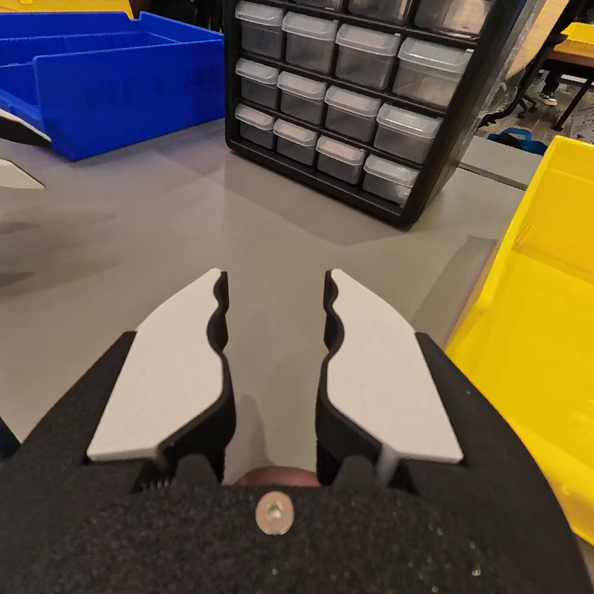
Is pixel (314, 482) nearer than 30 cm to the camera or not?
Yes.
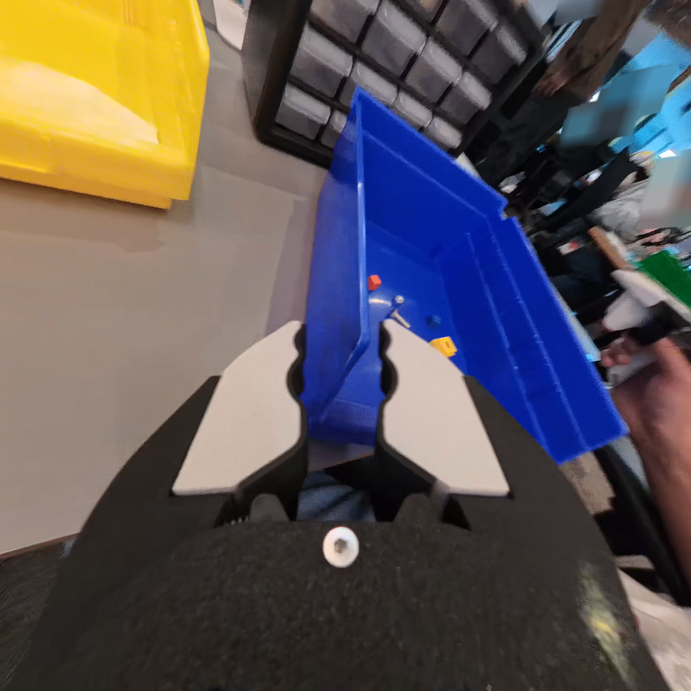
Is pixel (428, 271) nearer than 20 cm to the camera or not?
No.
